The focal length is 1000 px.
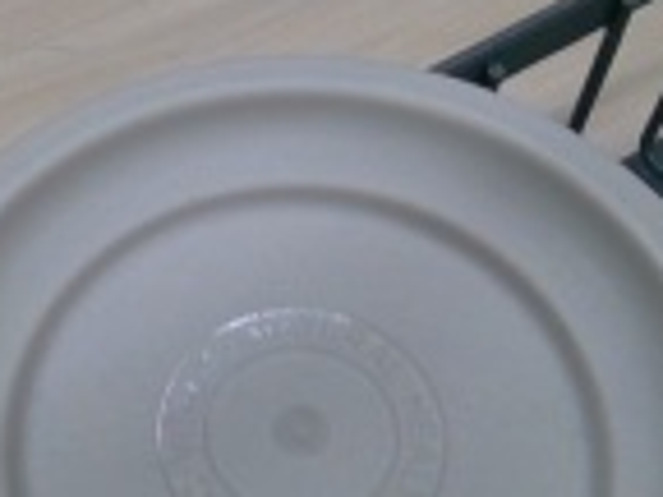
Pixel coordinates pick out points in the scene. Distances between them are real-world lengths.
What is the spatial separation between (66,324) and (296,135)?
0.029 meters

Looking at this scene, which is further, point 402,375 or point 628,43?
point 628,43

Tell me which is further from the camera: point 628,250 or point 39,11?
point 39,11

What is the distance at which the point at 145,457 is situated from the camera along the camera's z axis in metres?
0.084

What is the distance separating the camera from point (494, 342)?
92mm

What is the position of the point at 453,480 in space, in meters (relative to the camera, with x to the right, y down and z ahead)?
(0.010, 0.020, 0.085)

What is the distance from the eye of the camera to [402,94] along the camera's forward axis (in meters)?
0.100

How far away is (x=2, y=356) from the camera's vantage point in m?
0.086

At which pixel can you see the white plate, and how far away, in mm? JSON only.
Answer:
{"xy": [324, 453], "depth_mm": 85}

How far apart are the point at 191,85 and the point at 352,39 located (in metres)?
0.206

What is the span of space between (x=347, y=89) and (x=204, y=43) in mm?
205

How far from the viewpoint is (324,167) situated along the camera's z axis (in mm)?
98

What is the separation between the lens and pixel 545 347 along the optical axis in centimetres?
9.2

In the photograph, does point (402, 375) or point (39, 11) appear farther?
point (39, 11)

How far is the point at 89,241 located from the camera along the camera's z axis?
0.093 metres

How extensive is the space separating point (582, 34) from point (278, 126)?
8.3 cm

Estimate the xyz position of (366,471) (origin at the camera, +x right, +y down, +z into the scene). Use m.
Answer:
(0.003, 0.019, 0.085)

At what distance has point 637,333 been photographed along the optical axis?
0.090m
